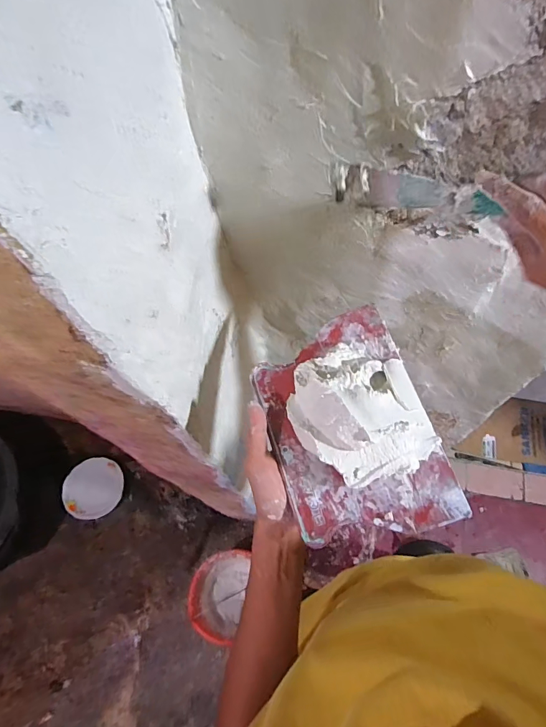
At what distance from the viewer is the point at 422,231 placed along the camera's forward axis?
41.5cm

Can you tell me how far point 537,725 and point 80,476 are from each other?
1.58 meters

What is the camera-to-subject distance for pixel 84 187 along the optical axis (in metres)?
0.23

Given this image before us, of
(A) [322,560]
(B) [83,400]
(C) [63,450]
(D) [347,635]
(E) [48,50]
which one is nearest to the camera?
(E) [48,50]

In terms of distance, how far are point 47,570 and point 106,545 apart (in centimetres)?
19.3

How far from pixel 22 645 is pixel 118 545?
0.37 metres

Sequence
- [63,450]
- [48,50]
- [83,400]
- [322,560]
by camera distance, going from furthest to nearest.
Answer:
1. [63,450]
2. [322,560]
3. [83,400]
4. [48,50]

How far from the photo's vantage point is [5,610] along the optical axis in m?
1.32

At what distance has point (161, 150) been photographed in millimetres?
318

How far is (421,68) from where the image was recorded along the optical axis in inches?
11.53

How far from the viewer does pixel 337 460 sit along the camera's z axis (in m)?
0.34

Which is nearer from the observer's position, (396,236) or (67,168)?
(67,168)

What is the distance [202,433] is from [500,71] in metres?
0.42

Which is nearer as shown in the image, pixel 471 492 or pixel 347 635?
pixel 347 635

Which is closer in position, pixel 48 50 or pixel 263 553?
pixel 48 50

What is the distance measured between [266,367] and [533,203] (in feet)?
0.84

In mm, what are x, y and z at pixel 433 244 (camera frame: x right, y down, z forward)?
(169, -125, 426)

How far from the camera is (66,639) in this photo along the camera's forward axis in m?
1.29

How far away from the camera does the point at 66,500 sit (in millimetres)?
1484

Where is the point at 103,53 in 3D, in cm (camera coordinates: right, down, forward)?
(-9.1, -16.8, 24.0)

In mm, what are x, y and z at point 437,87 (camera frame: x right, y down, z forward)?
(121, -201, 302)

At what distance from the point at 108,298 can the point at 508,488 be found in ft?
5.04

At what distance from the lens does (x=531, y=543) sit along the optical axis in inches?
50.69
